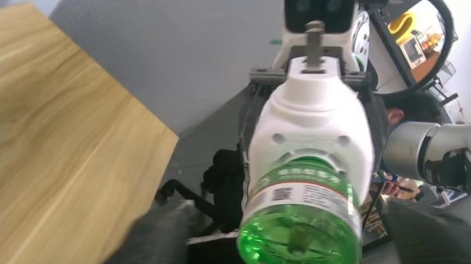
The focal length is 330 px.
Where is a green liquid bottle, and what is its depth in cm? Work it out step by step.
Location: (305, 252)
Opposite edges: (242, 222), (360, 222)
Apparent size = 360 − 242 = 118 px
Physical size ≈ 3.6 cm
Distance = focal length × physical size ÷ apparent size = 330 × 3.6 ÷ 118 = 10.1 cm
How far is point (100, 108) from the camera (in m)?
0.461
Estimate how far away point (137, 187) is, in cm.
43.3
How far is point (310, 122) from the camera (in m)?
0.120
